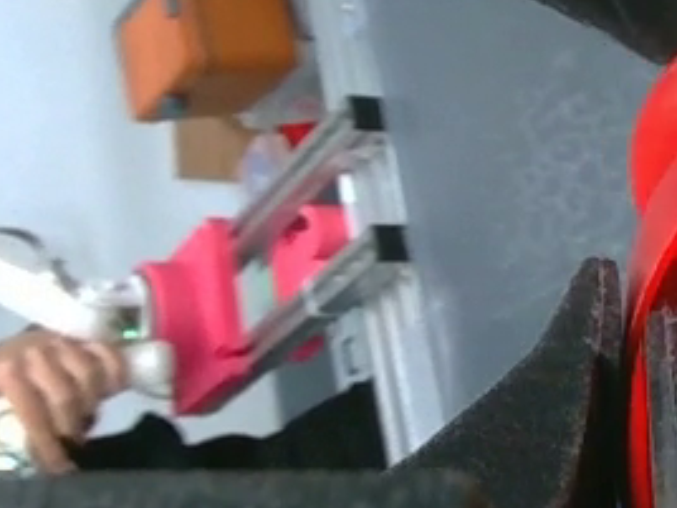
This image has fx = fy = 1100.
Query: Quick check: how far is the point at (66, 155) from the point at (673, 314) in cm? Return JSON.
Result: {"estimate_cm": 258.4}
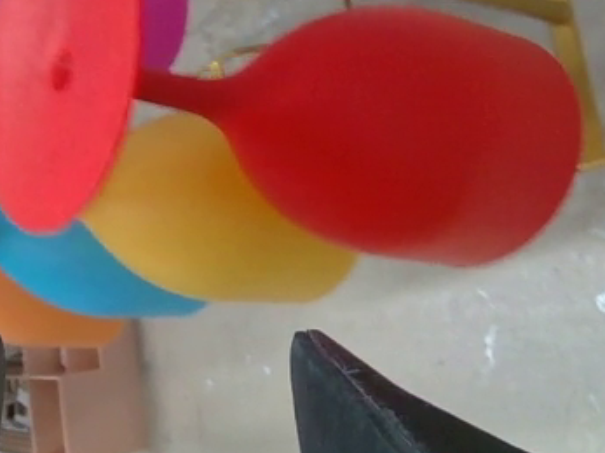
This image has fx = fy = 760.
Query: Quick check: how far is the point at (532, 361) from the point at (18, 105) in cm? Return JSON.
Result: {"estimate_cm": 35.9}
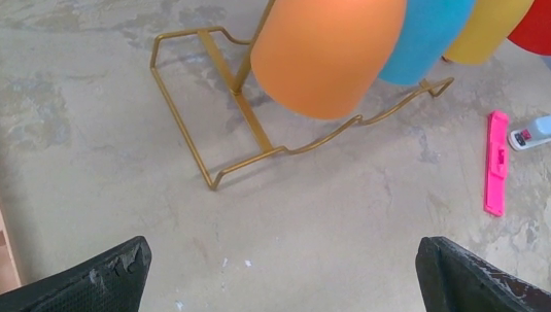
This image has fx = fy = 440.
Query: Quick check: how far is the point at (262, 281) from the point at (56, 147) in cm? Return JSON.
Result: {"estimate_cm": 22.2}
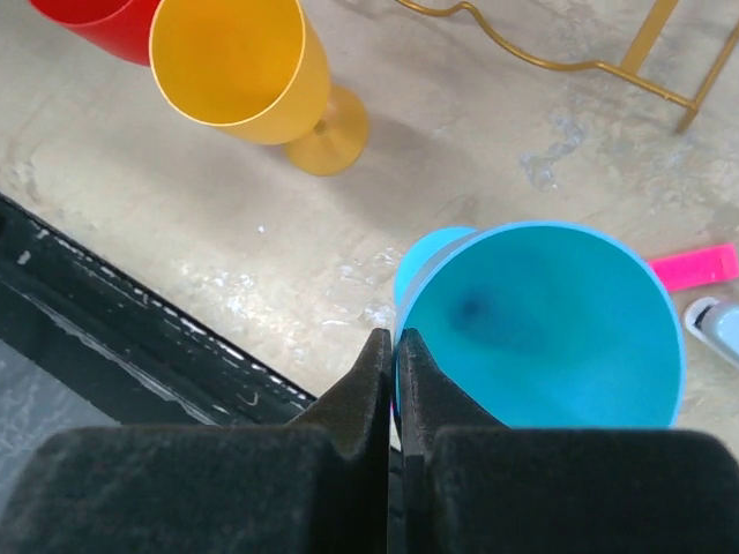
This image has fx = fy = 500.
Query: Quick check: how far is the point at (251, 191) from the point at (355, 208) in cm? Return JSON.
Result: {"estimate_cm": 9.1}
